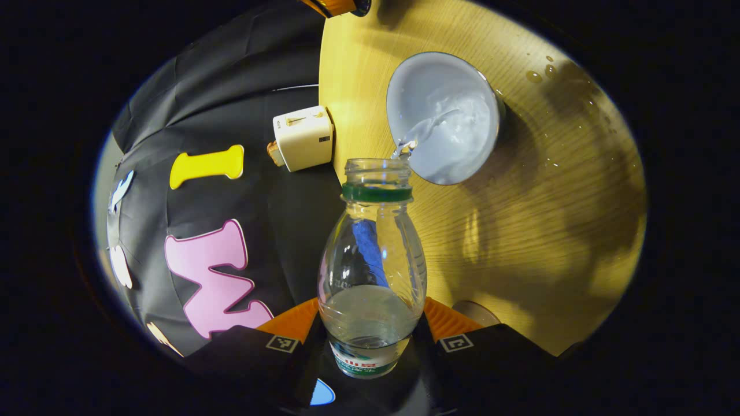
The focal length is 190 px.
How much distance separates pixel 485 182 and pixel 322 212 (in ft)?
1.528

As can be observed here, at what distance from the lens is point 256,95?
0.635 metres

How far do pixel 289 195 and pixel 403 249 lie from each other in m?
0.516

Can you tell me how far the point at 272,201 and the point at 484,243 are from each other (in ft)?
1.728

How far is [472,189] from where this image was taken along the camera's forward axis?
14.4 centimetres

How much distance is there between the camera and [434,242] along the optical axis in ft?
0.742

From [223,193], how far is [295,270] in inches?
14.00

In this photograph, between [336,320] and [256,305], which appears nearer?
[336,320]

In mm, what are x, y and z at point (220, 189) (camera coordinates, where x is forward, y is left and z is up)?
(443, 472, 80)

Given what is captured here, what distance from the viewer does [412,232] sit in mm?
88

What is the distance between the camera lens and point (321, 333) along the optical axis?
0.267ft

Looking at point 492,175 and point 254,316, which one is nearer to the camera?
point 492,175

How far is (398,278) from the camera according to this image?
0.263ft

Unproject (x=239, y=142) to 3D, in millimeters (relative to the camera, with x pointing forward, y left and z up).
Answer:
(551, 518, 314)

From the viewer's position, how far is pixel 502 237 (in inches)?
4.88

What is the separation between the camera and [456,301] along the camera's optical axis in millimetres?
203

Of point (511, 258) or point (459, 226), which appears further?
point (459, 226)

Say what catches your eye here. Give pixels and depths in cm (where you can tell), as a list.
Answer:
- teacup [444,118]
- water bottle [372,271]
- coaster [477,312]: 15.1 cm
